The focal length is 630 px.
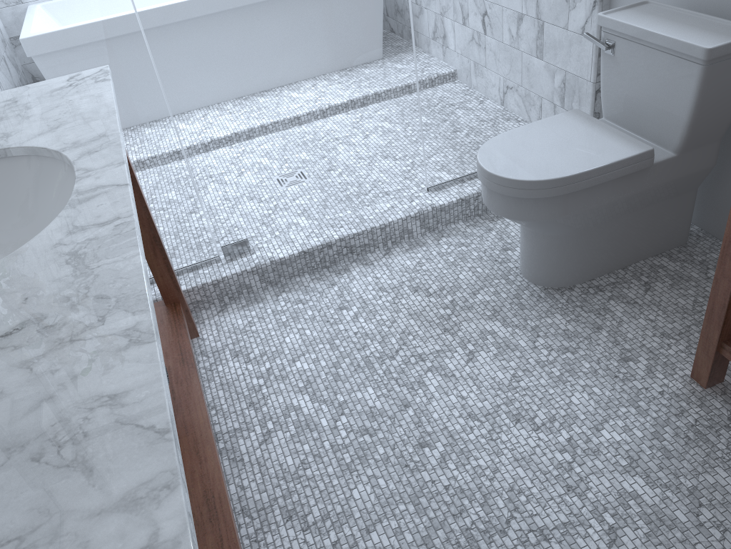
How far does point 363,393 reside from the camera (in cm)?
182

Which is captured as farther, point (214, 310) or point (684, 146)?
point (214, 310)

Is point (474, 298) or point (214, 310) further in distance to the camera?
point (214, 310)

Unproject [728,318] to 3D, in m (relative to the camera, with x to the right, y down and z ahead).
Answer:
(0.87, 0.11, 1.52)

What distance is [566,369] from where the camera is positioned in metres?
1.78

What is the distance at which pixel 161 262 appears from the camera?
193 centimetres

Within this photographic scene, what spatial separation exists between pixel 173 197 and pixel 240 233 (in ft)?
2.10

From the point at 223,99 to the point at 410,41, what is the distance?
168 cm

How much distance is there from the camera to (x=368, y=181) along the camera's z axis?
164 inches

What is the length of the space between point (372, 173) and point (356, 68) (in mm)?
1253

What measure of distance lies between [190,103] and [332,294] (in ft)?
10.3

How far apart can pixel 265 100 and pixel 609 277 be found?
11.0 ft

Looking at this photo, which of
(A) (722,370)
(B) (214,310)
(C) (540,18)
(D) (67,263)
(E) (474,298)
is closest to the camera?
(D) (67,263)

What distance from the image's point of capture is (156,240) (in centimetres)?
188

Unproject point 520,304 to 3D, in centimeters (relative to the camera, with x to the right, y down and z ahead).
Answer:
(50, 9, 203)

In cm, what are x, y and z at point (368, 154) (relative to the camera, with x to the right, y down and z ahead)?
(2, -82, 433)

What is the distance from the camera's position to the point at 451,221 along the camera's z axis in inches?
95.8

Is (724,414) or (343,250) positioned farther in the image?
(343,250)

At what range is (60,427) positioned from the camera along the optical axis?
2.17 feet

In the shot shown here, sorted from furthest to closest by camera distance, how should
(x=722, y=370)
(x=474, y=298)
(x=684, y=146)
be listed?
(x=474, y=298), (x=684, y=146), (x=722, y=370)

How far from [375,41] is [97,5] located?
2.26 metres

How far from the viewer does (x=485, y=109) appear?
16.0 feet

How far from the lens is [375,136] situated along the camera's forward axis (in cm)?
446
